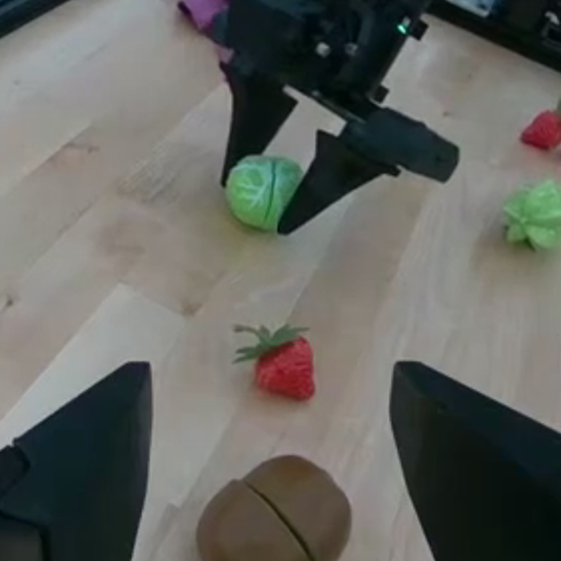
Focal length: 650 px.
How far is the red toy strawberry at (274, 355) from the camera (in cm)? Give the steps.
Physical span ~ 3.1 cm
Edge pixels: (274, 332), (274, 392)
Span in pixels = 392 - 332 = 60 px
Depth = focal length * physical span / span in pixels = 650 * 3.1 / 60 = 33.6 cm
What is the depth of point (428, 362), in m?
0.39
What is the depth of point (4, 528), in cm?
5.7
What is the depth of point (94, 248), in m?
0.39
